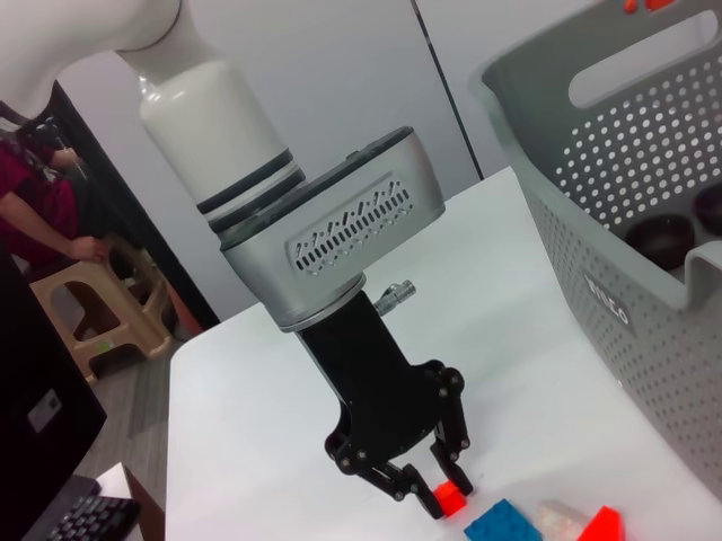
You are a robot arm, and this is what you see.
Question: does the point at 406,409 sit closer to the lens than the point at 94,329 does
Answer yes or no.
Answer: Yes.

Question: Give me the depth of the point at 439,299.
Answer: Looking through the camera, the point at 439,299 is about 0.617 m away.

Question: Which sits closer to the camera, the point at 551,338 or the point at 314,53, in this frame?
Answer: Checking the point at 551,338 against the point at 314,53, the one with less depth is the point at 551,338.

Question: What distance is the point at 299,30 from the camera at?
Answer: The distance between the lens and the point at 299,30 is 0.771 m.

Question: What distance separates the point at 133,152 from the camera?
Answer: From the viewpoint of this photo, the point at 133,152 is 0.799 m away.

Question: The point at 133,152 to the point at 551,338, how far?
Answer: distance from the point at 133,152 to the point at 551,338 is roughly 0.535 m

